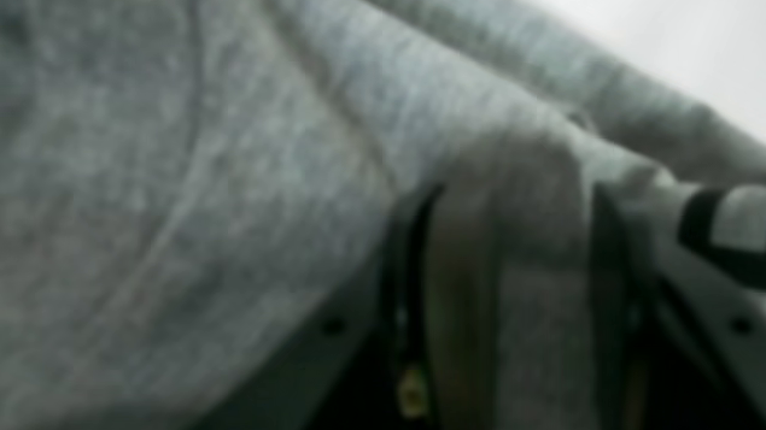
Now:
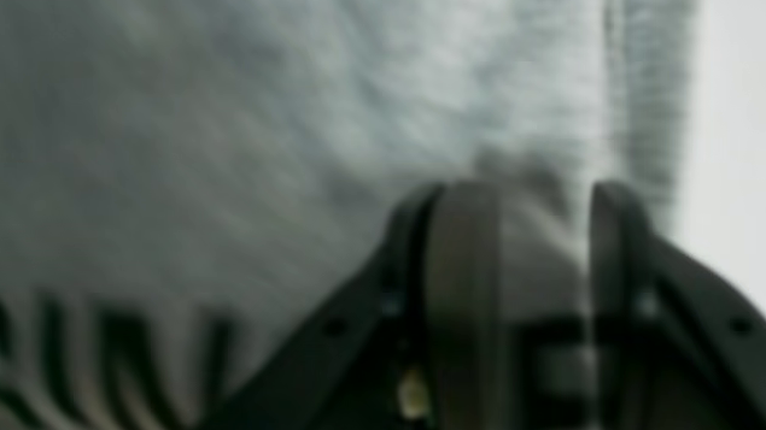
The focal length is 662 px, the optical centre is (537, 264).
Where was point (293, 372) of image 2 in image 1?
on the gripper
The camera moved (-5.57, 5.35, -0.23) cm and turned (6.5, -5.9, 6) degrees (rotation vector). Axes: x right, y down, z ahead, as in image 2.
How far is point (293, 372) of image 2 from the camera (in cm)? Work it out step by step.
In image 1: it moves with the camera, so can't triangulate
Depth ≈ 7.3 cm
